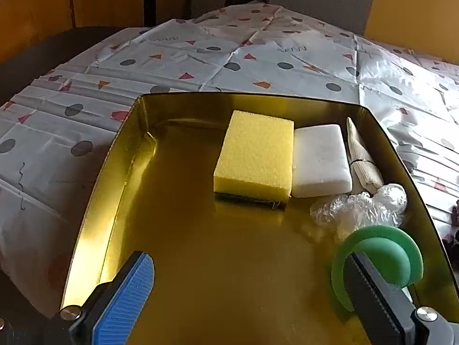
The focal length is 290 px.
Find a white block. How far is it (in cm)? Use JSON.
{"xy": [320, 161], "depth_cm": 27.3}
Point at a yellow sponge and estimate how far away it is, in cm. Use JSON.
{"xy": [254, 156], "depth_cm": 27.0}
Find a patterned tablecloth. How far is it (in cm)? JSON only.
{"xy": [254, 57], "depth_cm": 51.4}
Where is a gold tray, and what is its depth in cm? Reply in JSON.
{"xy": [104, 203], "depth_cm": 22.0}
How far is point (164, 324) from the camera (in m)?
0.19
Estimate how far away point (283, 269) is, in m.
0.23
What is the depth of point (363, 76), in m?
0.53
